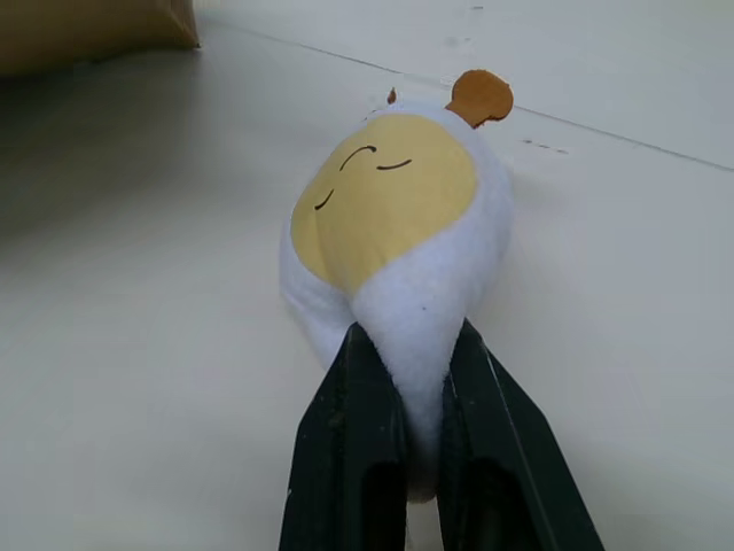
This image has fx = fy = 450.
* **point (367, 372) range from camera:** 6.9 cm
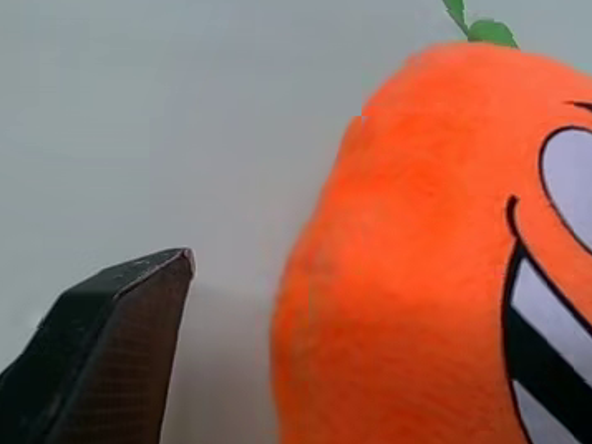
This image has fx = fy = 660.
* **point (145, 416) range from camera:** 8.0 cm
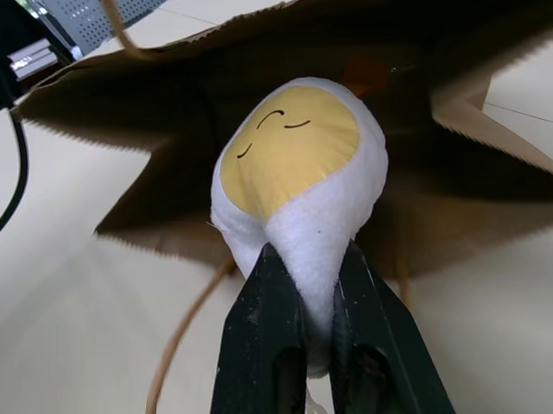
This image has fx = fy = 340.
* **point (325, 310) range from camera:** 6.7 cm
